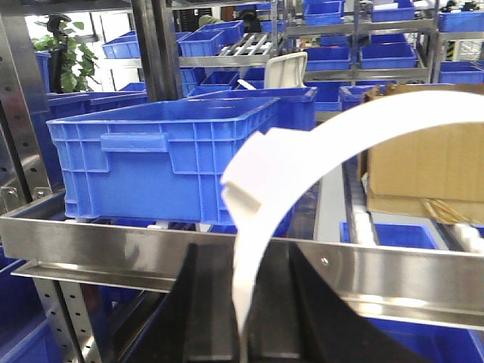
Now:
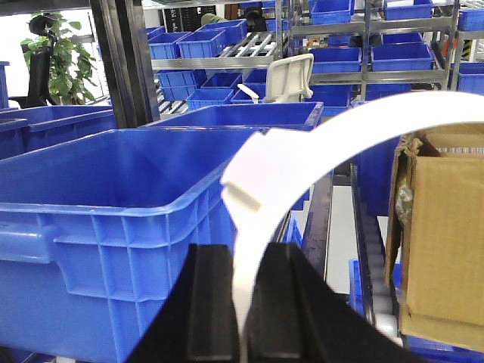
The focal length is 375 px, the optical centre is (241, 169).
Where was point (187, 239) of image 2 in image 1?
[241, 143]
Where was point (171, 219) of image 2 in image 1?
[236, 125]
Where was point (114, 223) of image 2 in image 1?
[203, 128]
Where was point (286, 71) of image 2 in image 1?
[283, 67]
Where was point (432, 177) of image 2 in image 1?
hidden
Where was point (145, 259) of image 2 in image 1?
[220, 150]
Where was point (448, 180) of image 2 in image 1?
hidden
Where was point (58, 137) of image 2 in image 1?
hidden
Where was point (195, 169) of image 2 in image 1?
hidden
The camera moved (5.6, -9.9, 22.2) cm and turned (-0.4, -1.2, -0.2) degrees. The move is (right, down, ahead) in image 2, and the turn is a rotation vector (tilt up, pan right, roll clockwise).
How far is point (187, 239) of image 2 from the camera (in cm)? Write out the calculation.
Match in image 1: (241, 143)
Lens distortion: small
Without the rotation = (241, 143) rotated by (0.4, 1.2, 0.2) degrees = (249, 140)
Shift in y = 140 - 239 = -99 px
Pixels from centre = 140 - 169 = -29 px
Depth = (focal length * move down - pixels from centre * move ahead) / shift = (375 * (-9.9) - (-29) * 22.2) / (-99) = (-3712.5 - (-643.8)) / (-99) = -3068.7 / (-99) = 31.0 cm
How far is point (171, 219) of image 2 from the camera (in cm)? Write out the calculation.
Match in image 1: (236, 125)
Lens distortion: small
Without the rotation = (236, 125) rotated by (0.4, 1.2, 0.2) degrees = (244, 122)
Shift in y = 122 - 219 = -97 px
Pixels from centre = 122 - 169 = -47 px
Depth = (focal length * move down - pixels from centre * move ahead) / shift = (375 * (-9.9) - (-47) * 22.2) / (-97) = (-3712.5 - (-1043.4)) / (-97) = -2669.1 / (-97) = 27.5 cm
